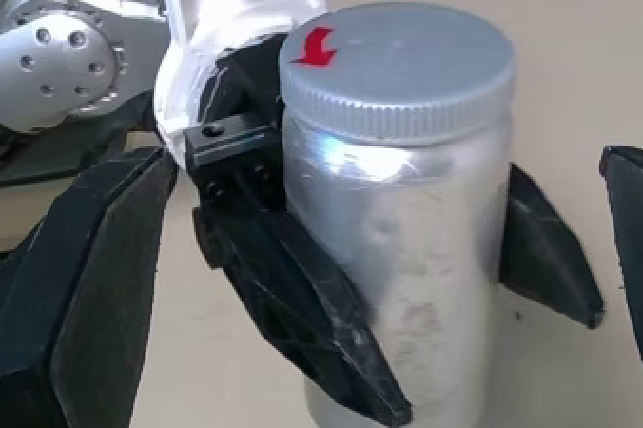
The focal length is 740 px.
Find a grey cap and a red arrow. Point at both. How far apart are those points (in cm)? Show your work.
Grey cap: at (394, 73), depth ≈ 14.8 cm
Red arrow: at (318, 56), depth ≈ 15.7 cm
Offset across the image ≈ 1.6 cm
Depth offset = 15.7 - 14.8 = 0.9 cm
Total distance = √(offset across the image² + depth offset²) = √(1.6² + 0.9²) = 1.8 cm
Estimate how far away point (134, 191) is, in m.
0.107
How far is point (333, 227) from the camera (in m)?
0.157
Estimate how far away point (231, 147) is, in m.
0.184
